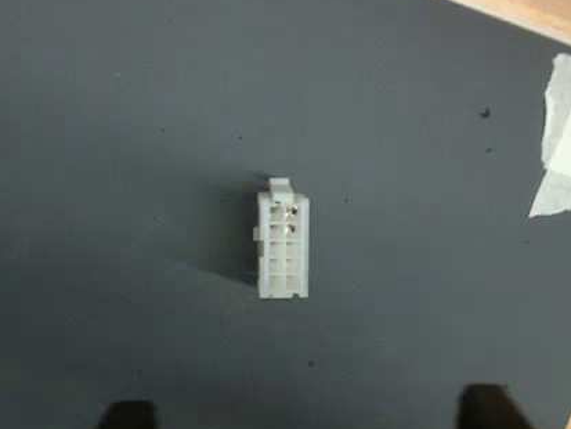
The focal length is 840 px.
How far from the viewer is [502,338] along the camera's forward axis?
9.51 inches

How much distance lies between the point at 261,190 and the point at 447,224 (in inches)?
2.08

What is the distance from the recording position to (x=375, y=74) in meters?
0.227

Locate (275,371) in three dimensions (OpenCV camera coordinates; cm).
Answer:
(-0.3, 4.4, 23.6)

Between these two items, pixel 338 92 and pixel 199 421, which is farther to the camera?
pixel 338 92

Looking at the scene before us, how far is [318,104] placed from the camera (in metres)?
0.227

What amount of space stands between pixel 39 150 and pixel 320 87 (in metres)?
0.076

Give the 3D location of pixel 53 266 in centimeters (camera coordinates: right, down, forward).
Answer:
(-6.3, 1.4, 22.6)

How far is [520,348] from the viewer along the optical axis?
0.243 m

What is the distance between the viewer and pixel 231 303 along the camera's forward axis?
0.232 meters

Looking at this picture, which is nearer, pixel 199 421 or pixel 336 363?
pixel 199 421

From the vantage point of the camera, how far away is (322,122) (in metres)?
0.227

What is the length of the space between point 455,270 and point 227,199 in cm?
6.7

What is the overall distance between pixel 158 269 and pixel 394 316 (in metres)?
0.068

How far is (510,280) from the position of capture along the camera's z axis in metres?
0.239

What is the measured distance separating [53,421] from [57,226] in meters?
0.055

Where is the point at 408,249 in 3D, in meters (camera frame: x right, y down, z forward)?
(0.034, 0.010, 0.235)

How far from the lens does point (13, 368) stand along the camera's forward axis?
0.229 meters

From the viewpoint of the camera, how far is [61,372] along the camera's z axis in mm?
230

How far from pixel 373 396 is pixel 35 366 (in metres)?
0.095
